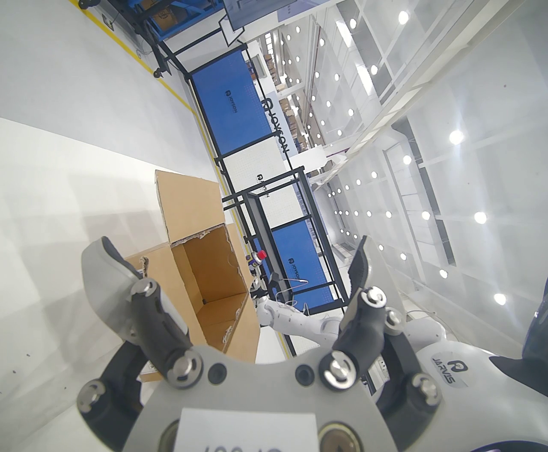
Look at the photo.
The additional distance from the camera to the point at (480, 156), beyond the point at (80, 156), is 10 ft.
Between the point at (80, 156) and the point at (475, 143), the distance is 18 ft.
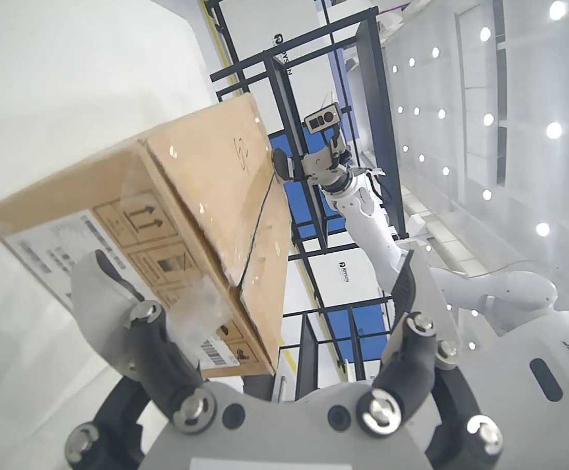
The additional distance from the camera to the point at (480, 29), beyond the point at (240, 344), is 11 ft.
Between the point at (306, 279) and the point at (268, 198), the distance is 11 ft.
